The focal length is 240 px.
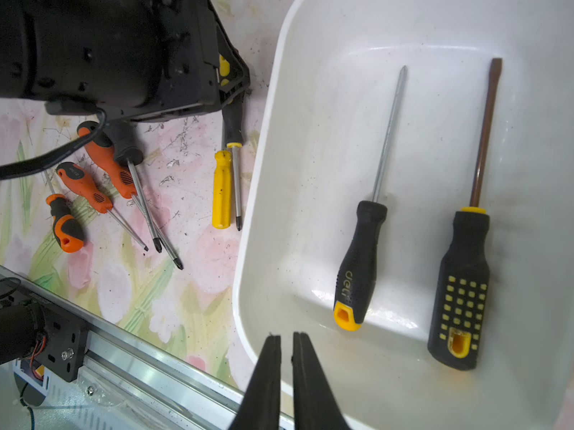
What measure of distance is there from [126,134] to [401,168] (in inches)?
11.13

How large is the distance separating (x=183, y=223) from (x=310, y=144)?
0.155m

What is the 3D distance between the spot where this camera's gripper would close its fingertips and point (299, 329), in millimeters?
99

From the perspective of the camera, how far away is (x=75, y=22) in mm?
97

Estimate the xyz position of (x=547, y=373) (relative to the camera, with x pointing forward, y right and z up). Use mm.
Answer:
(109, 115, -65)

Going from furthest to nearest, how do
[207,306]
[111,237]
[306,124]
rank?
[111,237] > [207,306] > [306,124]

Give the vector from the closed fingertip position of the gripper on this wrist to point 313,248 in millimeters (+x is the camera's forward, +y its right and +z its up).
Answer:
(111, 24, 22)

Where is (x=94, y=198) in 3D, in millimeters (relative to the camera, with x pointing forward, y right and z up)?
(282, -227, 18)

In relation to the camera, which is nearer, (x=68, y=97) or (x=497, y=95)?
(x=68, y=97)

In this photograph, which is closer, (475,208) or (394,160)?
(475,208)

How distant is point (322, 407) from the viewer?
62 millimetres

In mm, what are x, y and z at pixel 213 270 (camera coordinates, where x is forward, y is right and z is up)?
(245, -75, -52)

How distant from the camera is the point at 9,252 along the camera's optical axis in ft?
1.211

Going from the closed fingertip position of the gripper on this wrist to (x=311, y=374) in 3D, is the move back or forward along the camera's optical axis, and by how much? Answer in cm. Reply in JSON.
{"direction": "back", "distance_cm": 2.4}

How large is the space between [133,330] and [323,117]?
0.300 metres

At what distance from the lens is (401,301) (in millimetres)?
184

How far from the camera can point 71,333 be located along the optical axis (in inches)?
11.83

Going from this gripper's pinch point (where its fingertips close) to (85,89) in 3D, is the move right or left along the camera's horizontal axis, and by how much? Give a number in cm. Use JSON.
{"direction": "left", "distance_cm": 9.3}

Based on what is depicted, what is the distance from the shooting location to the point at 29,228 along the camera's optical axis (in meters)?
0.353

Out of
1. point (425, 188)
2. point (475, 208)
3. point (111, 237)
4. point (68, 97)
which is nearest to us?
point (68, 97)

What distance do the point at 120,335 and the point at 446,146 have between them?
0.378m

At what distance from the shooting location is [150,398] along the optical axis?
0.880 feet

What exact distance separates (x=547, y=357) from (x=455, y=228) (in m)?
0.073

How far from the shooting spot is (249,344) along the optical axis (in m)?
0.155

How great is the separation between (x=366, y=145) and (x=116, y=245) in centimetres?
30.0

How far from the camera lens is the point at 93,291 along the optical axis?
0.303 metres

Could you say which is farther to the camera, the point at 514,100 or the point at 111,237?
the point at 111,237
